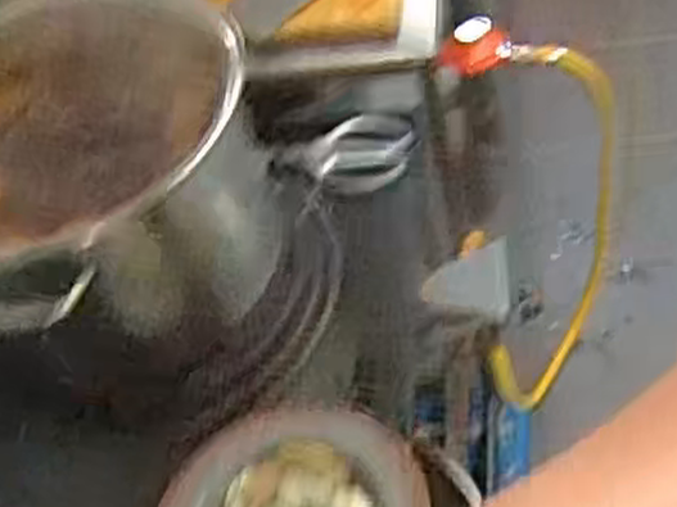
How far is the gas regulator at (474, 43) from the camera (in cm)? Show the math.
Edge pixels: (439, 51), (511, 51)
Real size ~ 10.0 cm
Apparent size = 511 - 439 = 72 px
Focal length ~ 1020 px
Depth = focal length * real size / apparent size = 1020 * 10.0 / 72 = 141.7 cm
